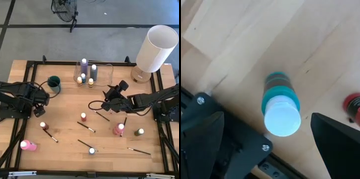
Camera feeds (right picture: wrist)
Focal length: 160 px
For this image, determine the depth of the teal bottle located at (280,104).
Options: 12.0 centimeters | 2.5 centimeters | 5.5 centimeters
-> 12.0 centimeters
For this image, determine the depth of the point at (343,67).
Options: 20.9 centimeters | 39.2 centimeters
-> 20.9 centimeters
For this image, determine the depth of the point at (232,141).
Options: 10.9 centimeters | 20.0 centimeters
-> 20.0 centimeters
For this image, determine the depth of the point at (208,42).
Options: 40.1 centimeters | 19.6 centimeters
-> 19.6 centimeters
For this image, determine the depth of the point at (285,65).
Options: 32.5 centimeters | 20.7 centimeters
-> 20.7 centimeters
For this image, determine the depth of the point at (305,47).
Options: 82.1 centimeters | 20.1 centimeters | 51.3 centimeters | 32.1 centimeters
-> 20.1 centimeters
